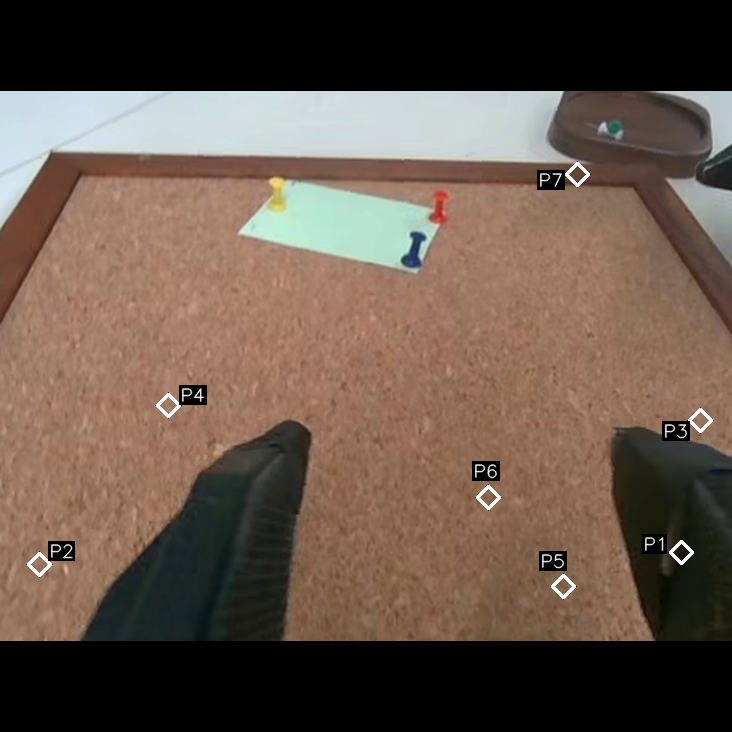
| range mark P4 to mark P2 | 2.2 inches |
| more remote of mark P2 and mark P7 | mark P7 |
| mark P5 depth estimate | 6.0 inches |
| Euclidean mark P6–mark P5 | 1.2 inches |
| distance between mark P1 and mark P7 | 10.8 inches |
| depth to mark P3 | 7.7 inches |
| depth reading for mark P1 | 2.9 inches |
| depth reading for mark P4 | 7.7 inches |
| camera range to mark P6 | 6.8 inches |
